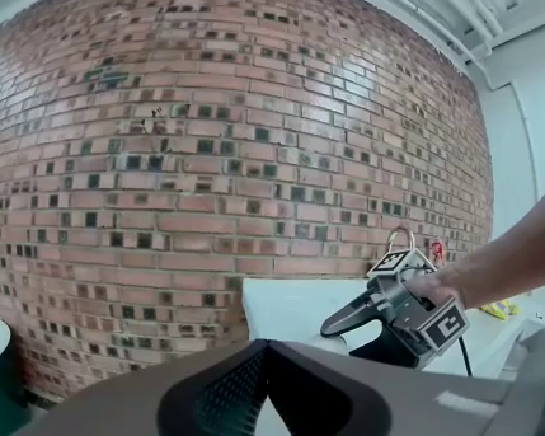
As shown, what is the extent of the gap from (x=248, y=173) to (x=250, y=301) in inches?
15.17

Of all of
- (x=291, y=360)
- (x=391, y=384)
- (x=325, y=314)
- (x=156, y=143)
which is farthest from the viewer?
(x=156, y=143)

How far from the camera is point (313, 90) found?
0.665 m

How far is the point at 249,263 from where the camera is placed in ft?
1.939

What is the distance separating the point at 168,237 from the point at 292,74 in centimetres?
72.2

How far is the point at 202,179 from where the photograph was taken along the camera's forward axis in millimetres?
566

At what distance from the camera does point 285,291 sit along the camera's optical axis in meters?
0.561

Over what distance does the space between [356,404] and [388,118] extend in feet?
3.255

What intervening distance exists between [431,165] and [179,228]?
114.5 centimetres

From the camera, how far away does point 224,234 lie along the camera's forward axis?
576mm

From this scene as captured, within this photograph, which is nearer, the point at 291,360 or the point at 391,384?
the point at 391,384

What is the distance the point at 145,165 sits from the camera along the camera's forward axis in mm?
526

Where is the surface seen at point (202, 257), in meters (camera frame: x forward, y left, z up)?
(0.558, 0.215, -0.118)

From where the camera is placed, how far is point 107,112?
0.495m

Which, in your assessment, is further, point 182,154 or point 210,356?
point 182,154

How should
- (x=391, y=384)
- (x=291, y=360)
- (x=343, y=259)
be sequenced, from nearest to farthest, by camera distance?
(x=391, y=384)
(x=291, y=360)
(x=343, y=259)

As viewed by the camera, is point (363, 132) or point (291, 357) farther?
point (363, 132)

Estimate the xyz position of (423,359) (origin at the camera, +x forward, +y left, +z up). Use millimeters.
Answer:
(164, -192, -167)

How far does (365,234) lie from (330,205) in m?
0.186

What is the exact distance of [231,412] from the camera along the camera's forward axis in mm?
54

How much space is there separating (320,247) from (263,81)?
2.024 feet

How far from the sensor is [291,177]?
632mm

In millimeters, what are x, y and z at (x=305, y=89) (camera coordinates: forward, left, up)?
(659, -123, 480)
